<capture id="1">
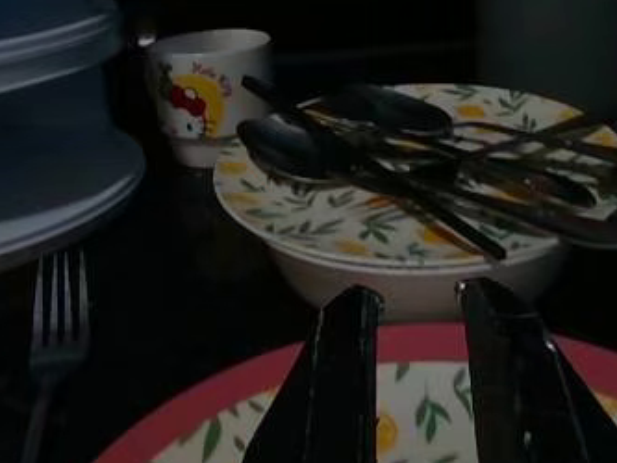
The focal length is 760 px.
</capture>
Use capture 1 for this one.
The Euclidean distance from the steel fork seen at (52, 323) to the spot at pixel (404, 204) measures 16.3 cm.
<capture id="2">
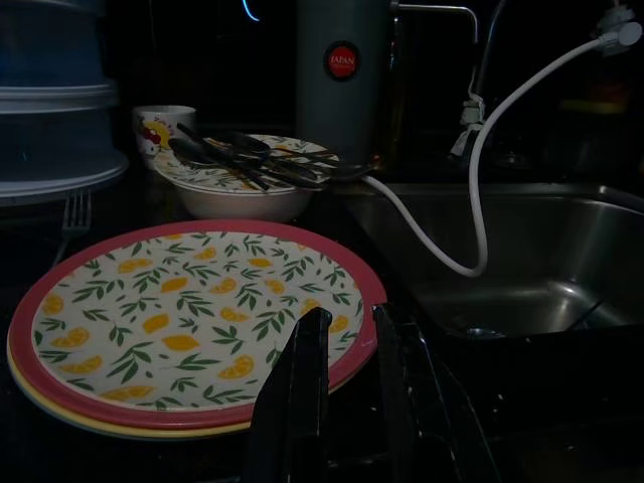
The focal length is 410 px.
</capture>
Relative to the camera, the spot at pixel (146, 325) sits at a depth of 23.6 cm.
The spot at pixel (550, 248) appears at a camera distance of 71.8 cm.
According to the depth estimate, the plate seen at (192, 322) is 24.2 cm from the camera.
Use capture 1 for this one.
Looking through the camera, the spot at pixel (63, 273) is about 38.4 cm away.
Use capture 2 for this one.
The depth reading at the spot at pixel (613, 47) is 54.9 cm.
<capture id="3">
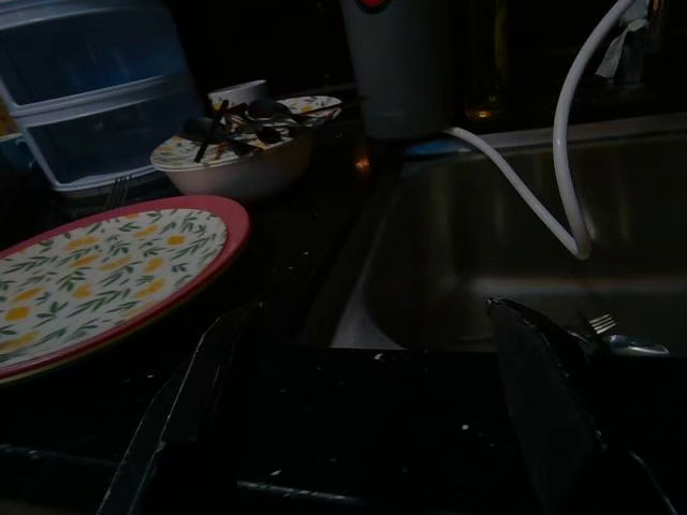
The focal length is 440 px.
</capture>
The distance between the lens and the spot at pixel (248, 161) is 34.5 cm.
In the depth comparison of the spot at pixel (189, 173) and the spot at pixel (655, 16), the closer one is the spot at pixel (189, 173).
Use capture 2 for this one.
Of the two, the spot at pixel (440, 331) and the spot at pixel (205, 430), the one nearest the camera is the spot at pixel (205, 430).
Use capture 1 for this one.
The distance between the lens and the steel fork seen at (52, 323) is 34.7 cm.
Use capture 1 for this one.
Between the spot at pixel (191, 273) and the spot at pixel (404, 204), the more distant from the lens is the spot at pixel (191, 273).
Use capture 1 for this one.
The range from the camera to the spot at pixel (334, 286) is 29.4 cm.
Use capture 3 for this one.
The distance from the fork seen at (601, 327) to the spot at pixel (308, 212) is 34.4 cm.
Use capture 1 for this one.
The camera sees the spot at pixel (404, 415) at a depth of 25.3 cm.
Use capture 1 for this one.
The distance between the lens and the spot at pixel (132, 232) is 42.8 cm.
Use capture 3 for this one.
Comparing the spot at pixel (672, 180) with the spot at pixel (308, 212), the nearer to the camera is the spot at pixel (308, 212).
